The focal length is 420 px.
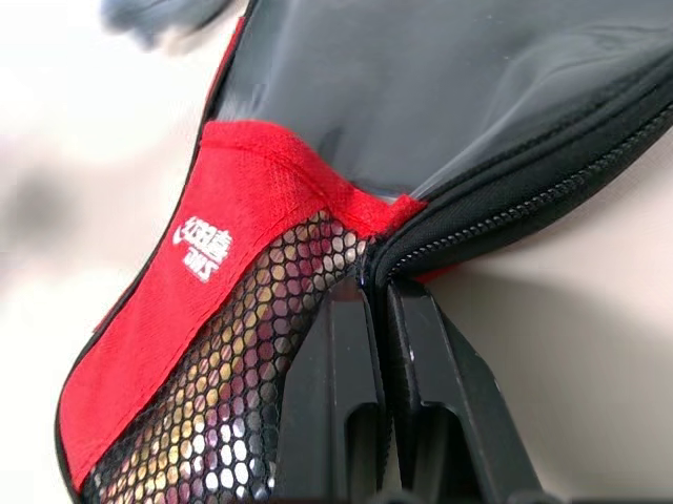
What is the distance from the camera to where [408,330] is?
0.230 feet

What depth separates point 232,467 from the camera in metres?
0.086

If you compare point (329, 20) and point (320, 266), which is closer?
point (320, 266)

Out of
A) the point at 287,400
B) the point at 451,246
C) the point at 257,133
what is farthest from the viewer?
the point at 257,133

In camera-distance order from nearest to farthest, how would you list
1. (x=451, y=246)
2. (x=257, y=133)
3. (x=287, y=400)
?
(x=287, y=400)
(x=451, y=246)
(x=257, y=133)

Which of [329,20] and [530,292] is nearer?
[530,292]

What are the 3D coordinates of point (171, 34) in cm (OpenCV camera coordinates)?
(-10.1, -14.0, 26.0)

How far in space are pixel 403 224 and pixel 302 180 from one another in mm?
32

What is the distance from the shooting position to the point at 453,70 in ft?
0.362

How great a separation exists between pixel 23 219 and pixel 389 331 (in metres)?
0.284

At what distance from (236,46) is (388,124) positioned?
0.311ft

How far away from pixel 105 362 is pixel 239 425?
2.73 inches

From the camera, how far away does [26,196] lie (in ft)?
0.905

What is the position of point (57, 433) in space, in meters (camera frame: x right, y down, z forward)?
(-0.092, 0.061, 0.137)

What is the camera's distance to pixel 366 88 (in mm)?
123

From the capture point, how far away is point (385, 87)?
0.120 metres

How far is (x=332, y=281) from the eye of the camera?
0.306 ft

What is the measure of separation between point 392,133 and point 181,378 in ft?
0.282

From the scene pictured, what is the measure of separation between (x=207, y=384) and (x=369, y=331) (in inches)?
1.90

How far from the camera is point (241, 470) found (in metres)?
0.085

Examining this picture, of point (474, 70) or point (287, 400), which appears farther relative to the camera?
point (474, 70)

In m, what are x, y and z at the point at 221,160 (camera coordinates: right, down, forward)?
(-0.032, -0.027, 0.120)

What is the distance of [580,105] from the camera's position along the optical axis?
0.078 meters
